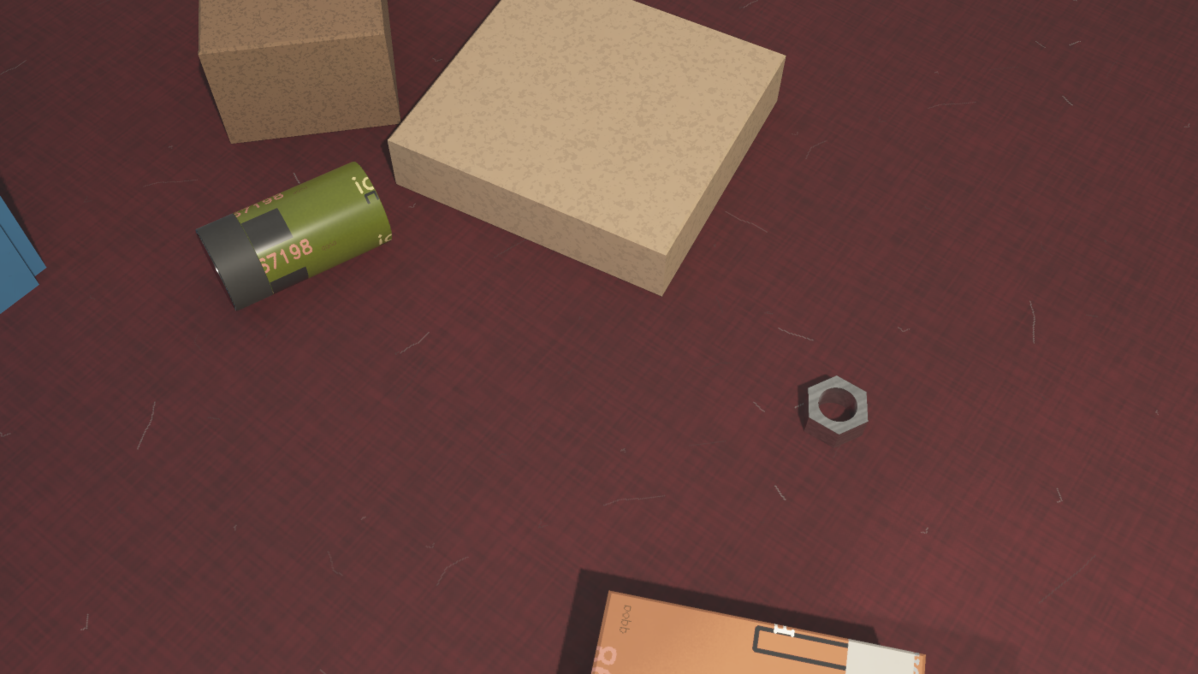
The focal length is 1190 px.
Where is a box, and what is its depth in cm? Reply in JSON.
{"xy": [590, 129], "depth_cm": 36.2}
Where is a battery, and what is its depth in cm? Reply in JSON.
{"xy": [295, 234], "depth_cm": 33.8}
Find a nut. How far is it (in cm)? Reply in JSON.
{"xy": [843, 398], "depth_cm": 33.4}
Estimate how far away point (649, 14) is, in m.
0.389
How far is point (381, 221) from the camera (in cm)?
34.8
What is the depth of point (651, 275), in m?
0.349
